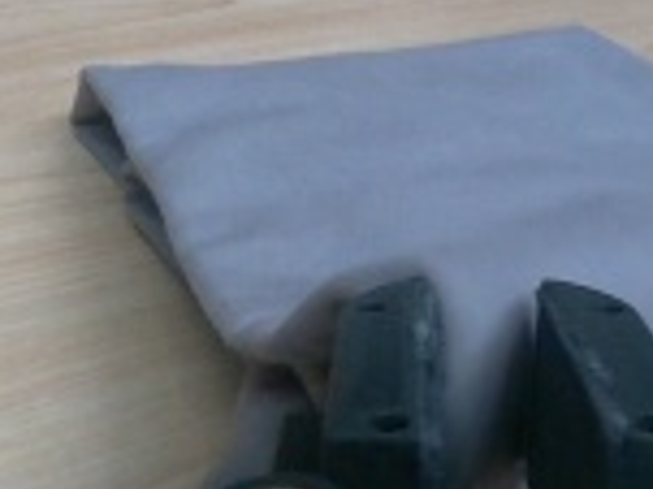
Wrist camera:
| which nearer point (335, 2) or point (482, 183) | point (482, 183) |
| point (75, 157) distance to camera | 257 millimetres |
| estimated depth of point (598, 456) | 76 millimetres |
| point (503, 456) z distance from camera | 116 millimetres |
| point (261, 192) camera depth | 228 millimetres |
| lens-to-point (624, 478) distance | 74 millimetres |
